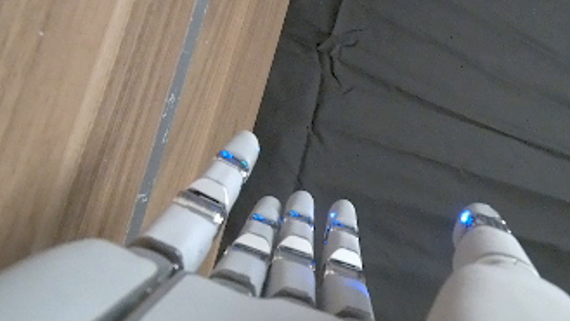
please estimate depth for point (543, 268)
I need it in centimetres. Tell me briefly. The z-distance from the camera to point (543, 268) is 64.2 cm.
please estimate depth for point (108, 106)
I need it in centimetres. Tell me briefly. The z-distance from the camera to point (108, 106) is 22.0 cm.
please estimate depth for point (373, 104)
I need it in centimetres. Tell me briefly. The z-distance from the camera to point (373, 104) is 66.1 cm.
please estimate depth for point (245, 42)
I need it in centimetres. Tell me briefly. The z-distance from the camera to point (245, 42) is 41.9 cm.
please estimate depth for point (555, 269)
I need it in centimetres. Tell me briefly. The z-distance from the camera to point (555, 269) is 64.1 cm.
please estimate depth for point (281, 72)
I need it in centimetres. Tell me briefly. The z-distance from the camera to point (281, 72) is 65.1 cm.
